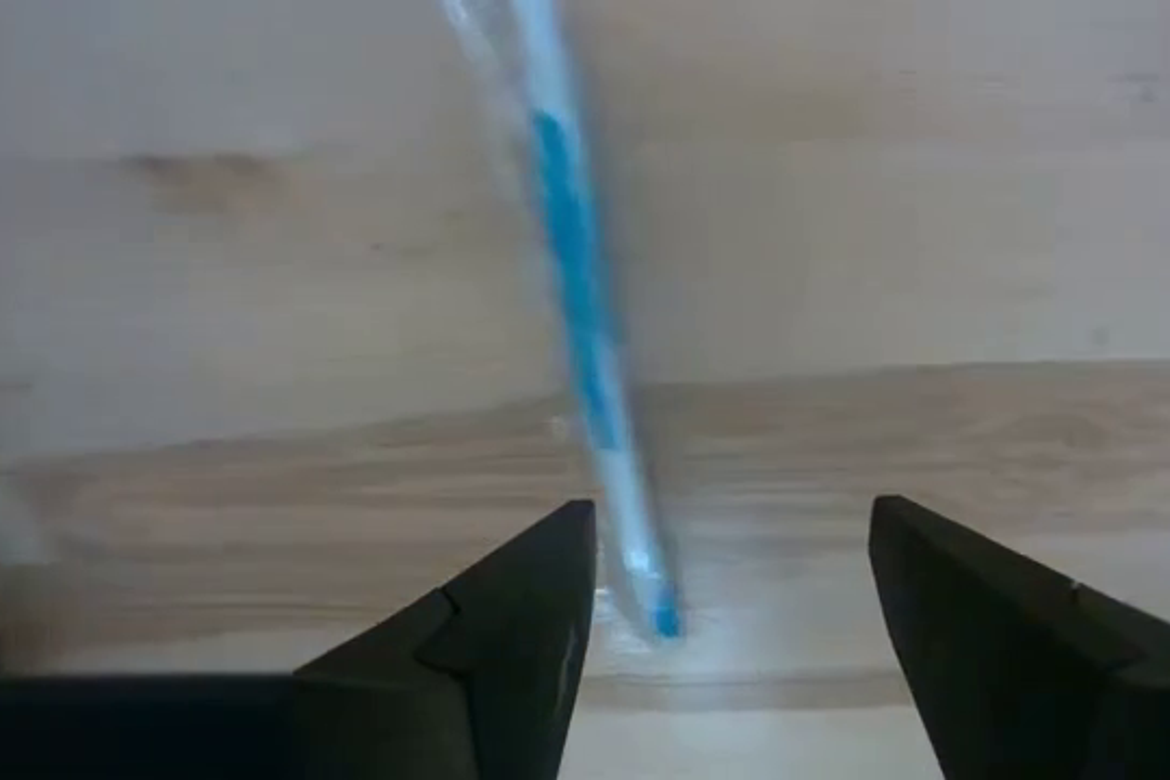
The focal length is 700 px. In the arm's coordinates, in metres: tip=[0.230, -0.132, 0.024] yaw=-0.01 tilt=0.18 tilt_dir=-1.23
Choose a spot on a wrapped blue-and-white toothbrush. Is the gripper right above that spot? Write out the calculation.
Wrapped blue-and-white toothbrush: at (577, 345)
Where the gripper would land: (716, 396)
Error right in the picture ≈ -0.027 m
Error up in the picture ≈ 0.012 m
Picture right, in the arm's axes = (cos(yaw), sin(yaw)) = (cos(-0.01), sin(-0.01)) = (1.000, -0.010)
Picture up, in the arm's axes = (-sin(yaw), cos(yaw)) = (0.010, 1.000)
Move = error right * picture right + error up * picture up = -0.027 * (1.000, -0.010) + 0.012 * (0.010, 1.000) = (-0.027, 0.012) m
Goal = tip + move = (0.230, -0.132) + (-0.027, 0.012) = (0.203, -0.120) m
Length of the move = sqrt((-0.027)^2 + 0.012^2) = 0.030 m
Lined up (within 0.02 m)? 0.030 >= 0.02, so no
